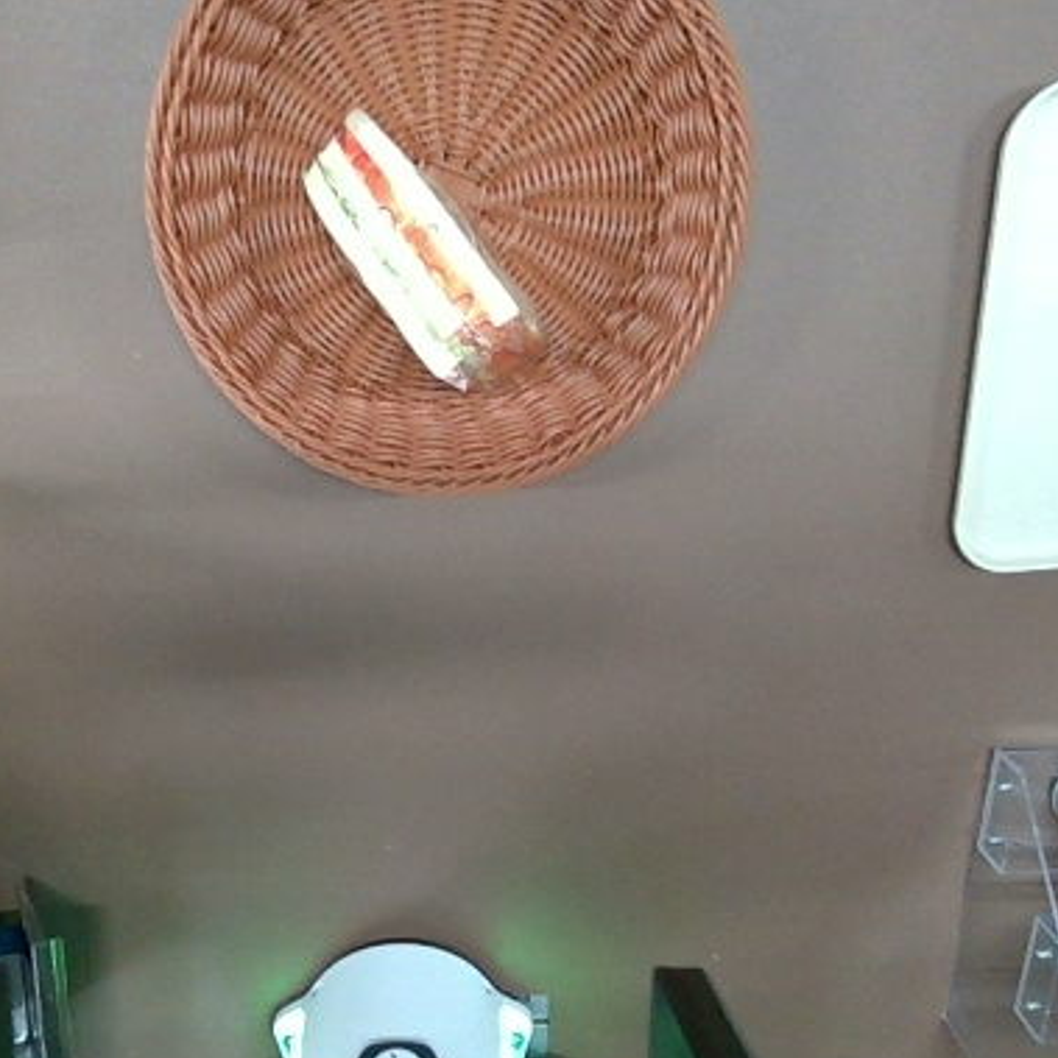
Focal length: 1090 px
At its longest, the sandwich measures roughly 0.147 m.
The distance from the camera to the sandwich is 0.497 m.
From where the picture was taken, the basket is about 0.580 m away.
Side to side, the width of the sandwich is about 0.053 m.
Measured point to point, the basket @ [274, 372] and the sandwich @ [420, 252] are 0.119 m apart.
